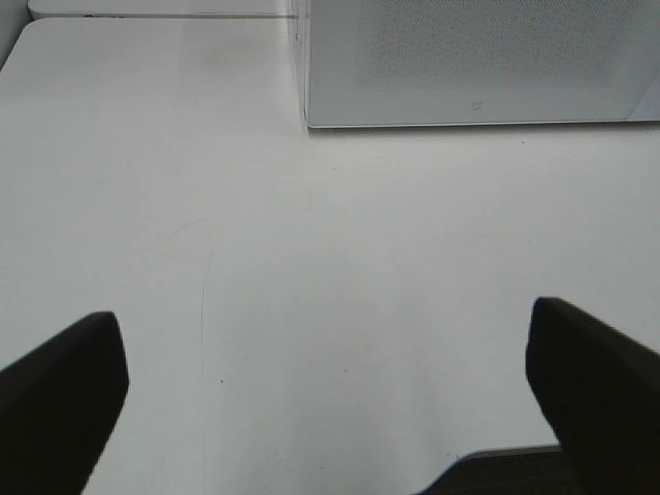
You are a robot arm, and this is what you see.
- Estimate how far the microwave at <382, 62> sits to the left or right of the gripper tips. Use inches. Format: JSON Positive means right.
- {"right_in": 2.2}
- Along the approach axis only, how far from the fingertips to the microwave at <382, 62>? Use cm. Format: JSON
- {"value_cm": 40.6}
